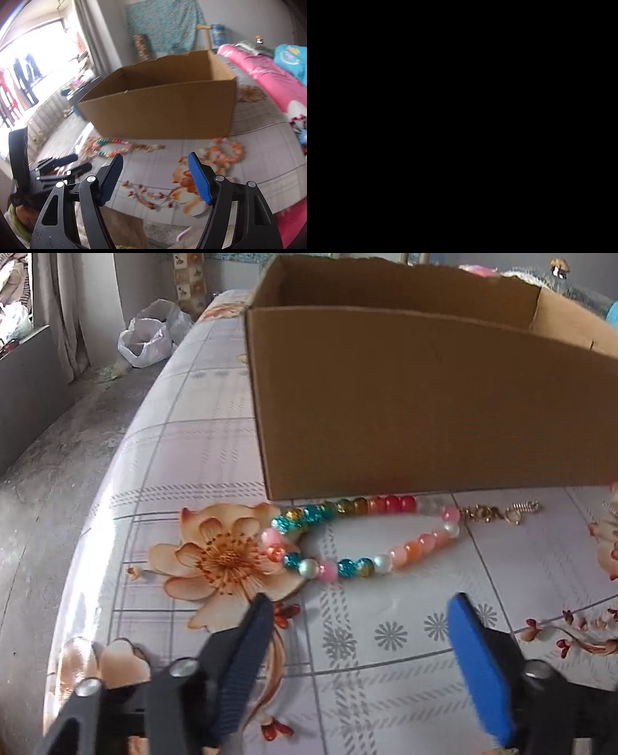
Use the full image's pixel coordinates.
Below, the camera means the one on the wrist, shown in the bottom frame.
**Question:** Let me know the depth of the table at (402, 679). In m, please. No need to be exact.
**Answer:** It's 0.13 meters away.

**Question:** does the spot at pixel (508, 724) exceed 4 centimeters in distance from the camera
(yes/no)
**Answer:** Yes.

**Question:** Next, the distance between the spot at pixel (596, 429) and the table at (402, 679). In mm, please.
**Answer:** My estimate is 192 millimeters.

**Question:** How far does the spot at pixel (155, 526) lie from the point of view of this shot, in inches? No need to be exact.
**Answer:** The depth is 7 inches.

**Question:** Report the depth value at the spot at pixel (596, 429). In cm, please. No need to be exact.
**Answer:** Looks like 16 centimeters.

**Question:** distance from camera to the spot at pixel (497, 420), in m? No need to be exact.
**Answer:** I'd say 0.16 meters.

